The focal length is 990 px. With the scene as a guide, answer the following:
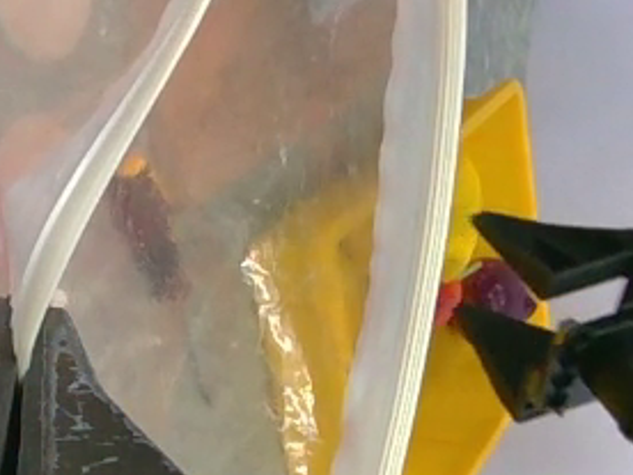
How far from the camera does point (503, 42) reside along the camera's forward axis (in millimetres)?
1033

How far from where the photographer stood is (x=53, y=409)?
0.096m

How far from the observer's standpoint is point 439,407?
2.639ft

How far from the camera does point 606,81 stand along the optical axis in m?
1.072

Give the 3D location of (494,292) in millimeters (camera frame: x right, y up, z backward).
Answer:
(126, -40, -796)

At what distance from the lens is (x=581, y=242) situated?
24.74 inches

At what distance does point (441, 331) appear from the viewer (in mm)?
797

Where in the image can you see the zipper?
(168, 69)

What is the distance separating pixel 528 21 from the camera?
110.4 centimetres

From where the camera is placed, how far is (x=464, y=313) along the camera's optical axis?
722 millimetres
